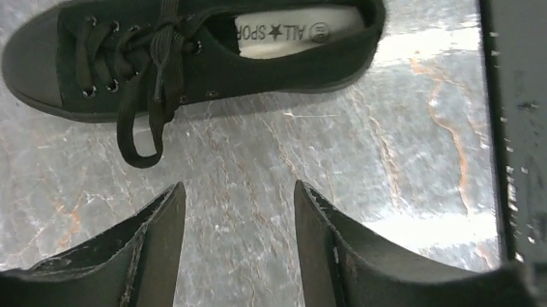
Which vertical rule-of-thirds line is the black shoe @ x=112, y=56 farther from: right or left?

right

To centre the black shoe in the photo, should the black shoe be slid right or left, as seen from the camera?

right

